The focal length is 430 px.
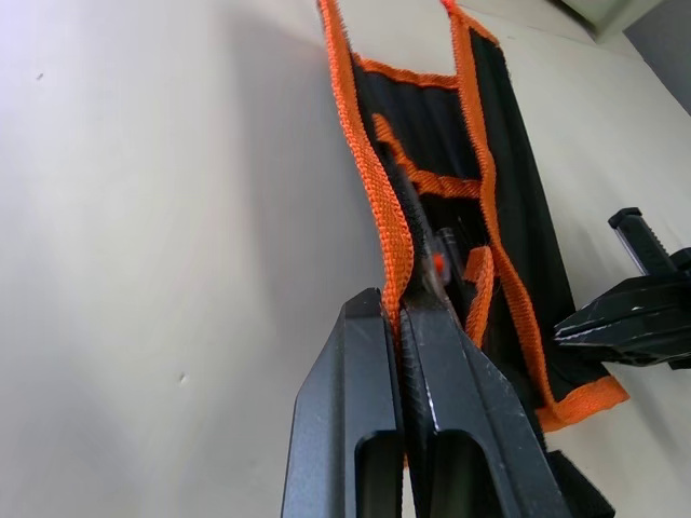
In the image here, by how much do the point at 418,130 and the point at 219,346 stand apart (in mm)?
124

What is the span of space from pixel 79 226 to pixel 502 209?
0.503 feet

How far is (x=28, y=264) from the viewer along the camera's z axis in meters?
0.103

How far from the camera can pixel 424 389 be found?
6.4 centimetres

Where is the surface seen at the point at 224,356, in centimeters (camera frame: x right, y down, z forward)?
(-3.3, 2.7, 11.7)

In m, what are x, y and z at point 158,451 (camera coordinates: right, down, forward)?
(-0.044, 0.045, 0.098)

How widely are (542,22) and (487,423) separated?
487mm

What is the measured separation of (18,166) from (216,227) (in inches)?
2.11

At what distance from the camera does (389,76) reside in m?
0.196

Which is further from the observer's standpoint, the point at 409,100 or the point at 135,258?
the point at 409,100

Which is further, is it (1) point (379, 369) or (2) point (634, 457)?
(2) point (634, 457)

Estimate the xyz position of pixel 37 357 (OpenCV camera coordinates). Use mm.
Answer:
(-70, 23, 95)

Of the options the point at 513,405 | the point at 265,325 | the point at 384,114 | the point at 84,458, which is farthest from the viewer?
the point at 384,114

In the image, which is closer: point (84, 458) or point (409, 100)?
point (84, 458)

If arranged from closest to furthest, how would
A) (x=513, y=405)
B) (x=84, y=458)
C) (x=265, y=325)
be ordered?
(x=513, y=405)
(x=84, y=458)
(x=265, y=325)

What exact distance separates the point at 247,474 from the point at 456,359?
0.223 feet

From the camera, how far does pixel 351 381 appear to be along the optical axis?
0.214 ft

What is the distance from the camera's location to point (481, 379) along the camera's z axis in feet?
0.217

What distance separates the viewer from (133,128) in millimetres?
136

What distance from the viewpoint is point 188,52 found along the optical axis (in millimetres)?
165

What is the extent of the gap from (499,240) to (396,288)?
102mm

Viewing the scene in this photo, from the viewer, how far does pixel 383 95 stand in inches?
7.22

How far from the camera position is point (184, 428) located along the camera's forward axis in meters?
0.103
